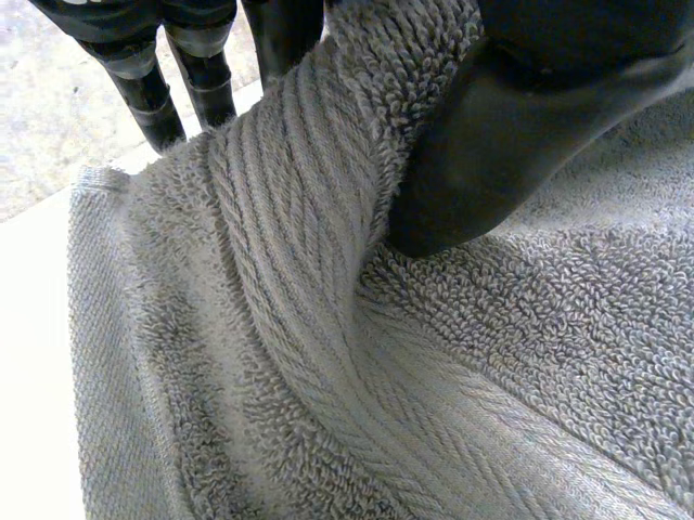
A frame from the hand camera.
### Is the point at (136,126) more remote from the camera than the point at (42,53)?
Yes.

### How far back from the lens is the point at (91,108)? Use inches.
23.0 in.

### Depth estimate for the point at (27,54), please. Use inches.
20.7 in.

